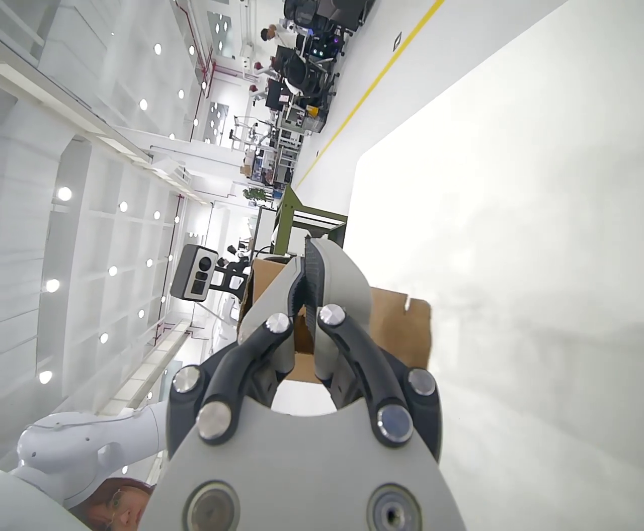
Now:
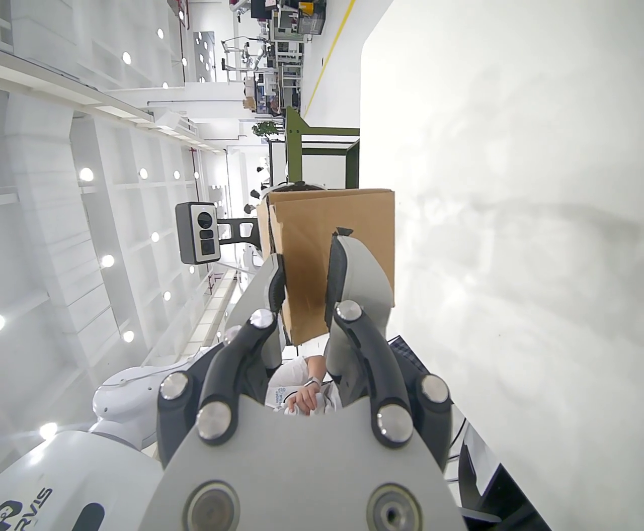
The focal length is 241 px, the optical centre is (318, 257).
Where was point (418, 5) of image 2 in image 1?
[409, 145]
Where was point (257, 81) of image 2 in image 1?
[258, 155]
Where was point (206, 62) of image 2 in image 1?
[215, 128]
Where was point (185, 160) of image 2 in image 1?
[170, 204]
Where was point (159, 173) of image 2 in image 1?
[139, 210]
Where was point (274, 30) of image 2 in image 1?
[282, 120]
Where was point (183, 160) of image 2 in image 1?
[168, 203]
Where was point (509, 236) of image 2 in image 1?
[468, 332]
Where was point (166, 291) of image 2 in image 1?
[104, 333]
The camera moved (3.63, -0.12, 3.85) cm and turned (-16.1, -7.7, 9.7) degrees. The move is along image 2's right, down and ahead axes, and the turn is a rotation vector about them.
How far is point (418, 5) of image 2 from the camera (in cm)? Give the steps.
Match in image 1: (409, 145)
Lens distortion: too large to triangulate
Estimated depth ~ 31.3 cm
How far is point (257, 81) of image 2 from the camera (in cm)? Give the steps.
Match in image 1: (258, 155)
Lens distortion: too large to triangulate
Estimated depth ~ 469.7 cm
